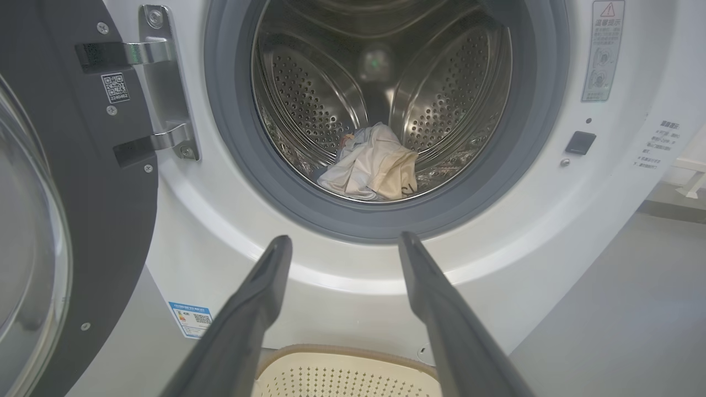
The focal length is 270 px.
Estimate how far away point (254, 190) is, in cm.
30.1
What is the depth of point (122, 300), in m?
0.241
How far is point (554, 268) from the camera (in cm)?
30.5
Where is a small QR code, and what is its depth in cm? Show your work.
Pixel: (113, 80)
Edges: (111, 74), (119, 101)
Size in pixels = sqrt((119 - 111)^2 + (101 - 74)^2) = 28 px
Actual size: about 1.9 cm
Distance from the camera = focal length * actual size / size in pixels = 270 * 1.9 / 28 = 18.3 cm
